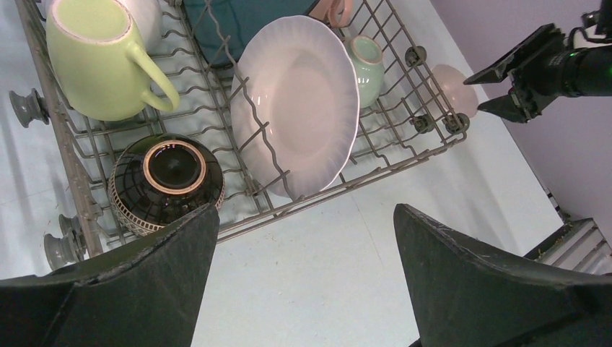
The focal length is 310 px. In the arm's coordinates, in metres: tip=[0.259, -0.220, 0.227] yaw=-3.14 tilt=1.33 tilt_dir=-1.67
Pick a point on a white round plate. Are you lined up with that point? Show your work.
White round plate: pixel (296, 65)
Where the gripper would land if lowered straight down: (227, 269)
Offset right in the picture ≈ 0.030 m
Offset up in the picture ≈ 0.189 m
Picture right, in the arm's axes = (cos(yaw), sin(yaw)) = (cos(-3.14), sin(-3.14)) = (-1.000, -0.002)
Picture up, in the arm's axes = (-sin(yaw), cos(yaw)) = (0.002, -1.000)
Move = offset right × picture right + offset up × picture up = 0.030 × (-1.000, -0.002) + 0.189 × (0.002, -1.000) = (-0.030, -0.189) m
New position = tip + move = (0.259, -0.220) + (-0.030, -0.189) = (0.229, -0.409) m
Length of the move = √((-0.030)² + (-0.189)²) = 0.191 m
Lined up (within 0.02 m)? 0.191 ≥ 0.02, so no
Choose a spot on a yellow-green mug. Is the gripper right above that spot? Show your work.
Yellow-green mug: pixel (105, 69)
Where the gripper would land if lowered straight down: (227, 269)
Offset right in the picture ≈ -0.137 m
Offset up in the picture ≈ 0.147 m
Picture right, in the arm's axes = (cos(yaw), sin(yaw)) = (cos(-3.14), sin(-3.14)) = (-1.000, -0.002)
Picture up, in the arm's axes = (-sin(yaw), cos(yaw)) = (0.002, -1.000)
Move = offset right × picture right + offset up × picture up = -0.137 × (-1.000, -0.002) + 0.147 × (0.002, -1.000) = (0.137, -0.147) m
New position = tip + move = (0.259, -0.220) + (0.137, -0.147) = (0.396, -0.367) m
Length of the move = √(0.137² + (-0.147)²) = 0.201 m
Lined up (within 0.02 m)? 0.201 ≥ 0.02, so no
